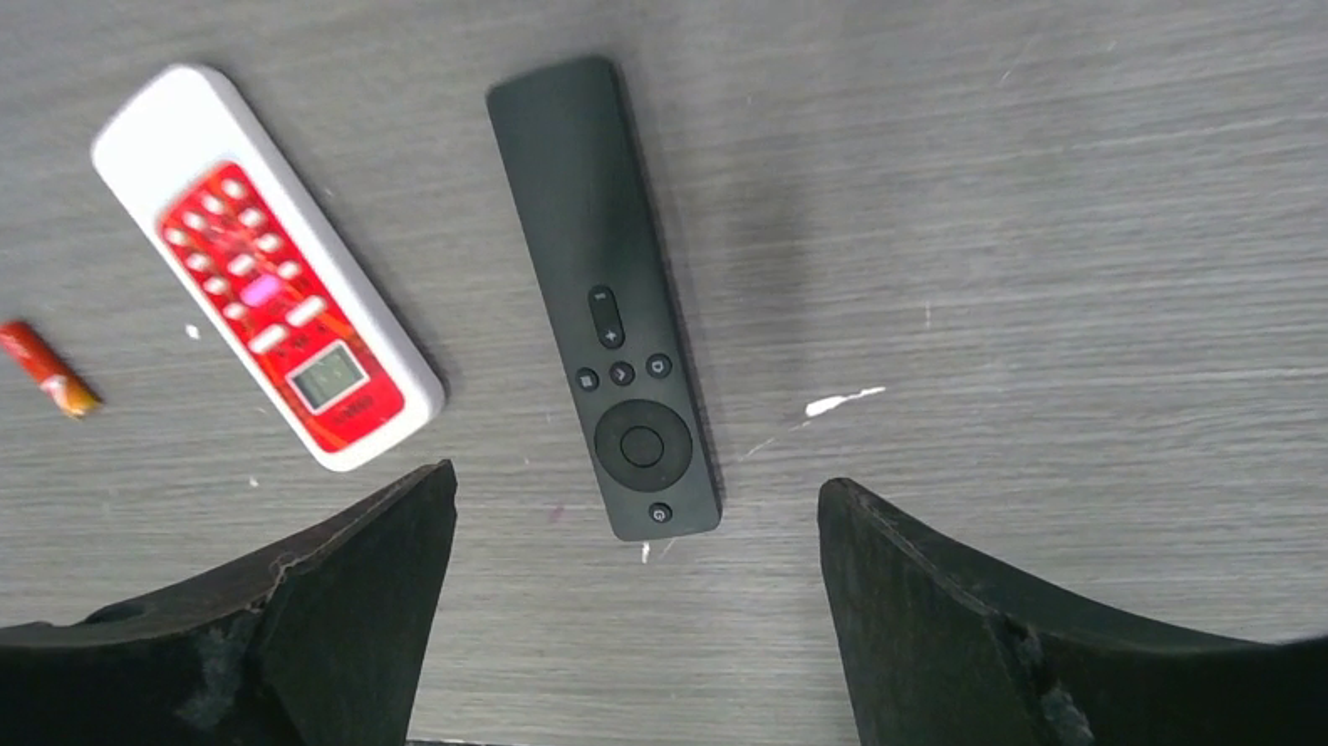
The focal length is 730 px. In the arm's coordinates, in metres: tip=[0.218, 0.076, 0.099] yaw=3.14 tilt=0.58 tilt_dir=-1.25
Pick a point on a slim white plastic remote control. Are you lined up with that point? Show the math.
Slim white plastic remote control: at (191, 166)
Spot straight below the gripper: (693, 371)
Gap right in the image: about -0.159 m
Gap up in the image: about 0.061 m
Image right, in the arm's axes = (cos(yaw), sin(yaw)) = (cos(3.14), sin(3.14)) = (-1.000, 0.002)
Image up, in the arm's axes = (-sin(yaw), cos(yaw)) = (-0.002, -1.000)
Move = gap right * image right + gap up * image up = -0.159 * (-1.000, 0.002) + 0.061 * (-0.002, -1.000) = (0.159, -0.061) m
Target = tip + move = (0.218, 0.076) + (0.159, -0.061) = (0.377, 0.015) m
Distance to move = sqrt(0.159^2 + (-0.061)^2) = 0.170 m
Lined up (within 0.02 m)? 0.170 >= 0.02, so no
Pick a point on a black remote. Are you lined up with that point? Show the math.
Black remote: at (557, 109)
Spot straight below the gripper: (693, 371)
Gap right in the image: about -0.040 m
Gap up in the image: about 0.077 m
Image right, in the arm's axes = (cos(yaw), sin(yaw)) = (cos(3.14), sin(3.14)) = (-1.000, 0.002)
Image up, in the arm's axes = (-sin(yaw), cos(yaw)) = (-0.002, -1.000)
Move = gap right * image right + gap up * image up = -0.040 * (-1.000, 0.002) + 0.077 * (-0.002, -1.000) = (0.040, -0.077) m
Target = tip + move = (0.218, 0.076) + (0.040, -0.077) = (0.258, -0.001) m
Distance to move = sqrt(0.040^2 + (-0.077)^2) = 0.087 m
Lined up (within 0.02 m)? 0.087 >= 0.02, so no
